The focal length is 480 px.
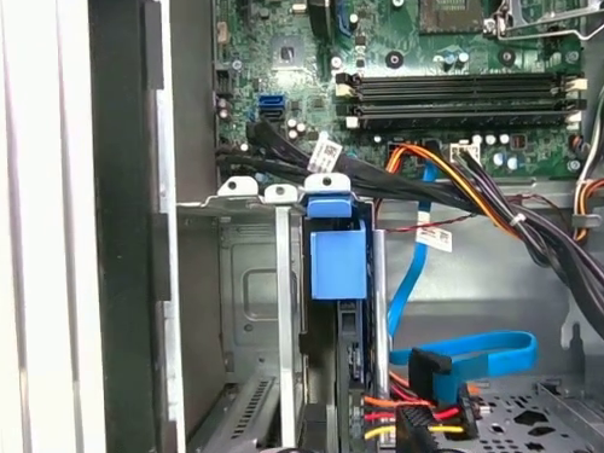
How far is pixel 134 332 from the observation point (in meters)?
0.17

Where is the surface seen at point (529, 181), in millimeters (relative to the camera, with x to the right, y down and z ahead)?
(156, -31, 318)

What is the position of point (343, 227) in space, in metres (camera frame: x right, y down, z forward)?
(0.017, 0.001, 0.188)

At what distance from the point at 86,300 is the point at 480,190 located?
0.28 m

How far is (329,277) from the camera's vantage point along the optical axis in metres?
0.18

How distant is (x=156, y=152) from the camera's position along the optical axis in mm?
178

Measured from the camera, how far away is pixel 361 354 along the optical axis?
0.19 meters

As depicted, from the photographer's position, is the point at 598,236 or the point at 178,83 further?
the point at 598,236

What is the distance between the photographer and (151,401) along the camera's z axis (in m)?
0.17

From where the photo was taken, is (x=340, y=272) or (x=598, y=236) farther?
(x=598, y=236)

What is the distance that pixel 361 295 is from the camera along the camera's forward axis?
0.599 feet

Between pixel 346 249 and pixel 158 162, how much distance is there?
7.6 cm

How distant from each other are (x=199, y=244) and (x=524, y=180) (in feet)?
0.72

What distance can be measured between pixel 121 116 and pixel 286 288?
8.6cm

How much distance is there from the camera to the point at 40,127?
0.36 m

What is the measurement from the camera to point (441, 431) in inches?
7.42

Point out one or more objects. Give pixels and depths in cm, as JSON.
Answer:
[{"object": "drive cage", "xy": [239, 309], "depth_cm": 34.1}, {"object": "disk", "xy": [338, 309], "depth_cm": 18.7}]
